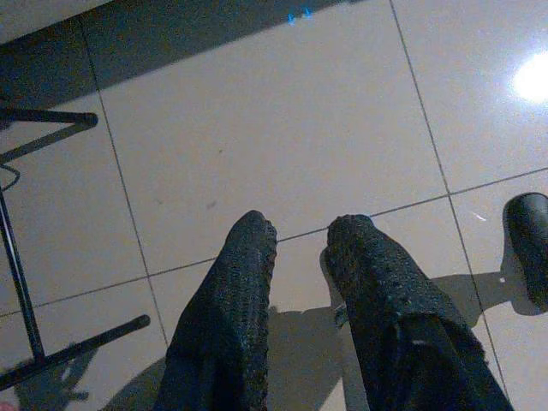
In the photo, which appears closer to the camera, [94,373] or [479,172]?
[479,172]

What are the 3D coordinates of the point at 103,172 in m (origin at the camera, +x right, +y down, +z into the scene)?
(-0.356, -0.070, 0.716)

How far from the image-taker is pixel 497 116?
58.6cm

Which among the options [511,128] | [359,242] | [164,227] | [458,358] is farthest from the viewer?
[164,227]

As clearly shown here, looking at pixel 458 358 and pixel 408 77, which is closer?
pixel 458 358

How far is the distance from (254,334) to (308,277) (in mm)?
587

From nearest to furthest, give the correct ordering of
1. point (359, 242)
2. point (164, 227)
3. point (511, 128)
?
1. point (359, 242)
2. point (511, 128)
3. point (164, 227)

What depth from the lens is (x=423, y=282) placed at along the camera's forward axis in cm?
6.7

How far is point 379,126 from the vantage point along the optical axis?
617 mm

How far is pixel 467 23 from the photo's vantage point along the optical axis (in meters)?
0.59

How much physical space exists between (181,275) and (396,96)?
0.52 metres

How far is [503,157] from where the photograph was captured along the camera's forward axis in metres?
0.58

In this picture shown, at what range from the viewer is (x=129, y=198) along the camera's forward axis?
70.7 cm

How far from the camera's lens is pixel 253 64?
2.144 ft

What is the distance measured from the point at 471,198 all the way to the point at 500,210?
0.05m

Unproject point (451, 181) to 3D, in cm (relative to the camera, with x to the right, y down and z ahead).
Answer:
(30.3, -4.2, 60.0)

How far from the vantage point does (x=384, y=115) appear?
61.6 cm

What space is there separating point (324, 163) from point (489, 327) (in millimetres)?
394

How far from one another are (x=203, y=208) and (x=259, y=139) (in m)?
0.17

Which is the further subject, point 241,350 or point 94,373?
point 94,373

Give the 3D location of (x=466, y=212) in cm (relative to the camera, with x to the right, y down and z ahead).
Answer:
(32.6, 1.1, 59.5)

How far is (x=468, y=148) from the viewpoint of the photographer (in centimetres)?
59.4

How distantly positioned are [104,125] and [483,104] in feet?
2.35
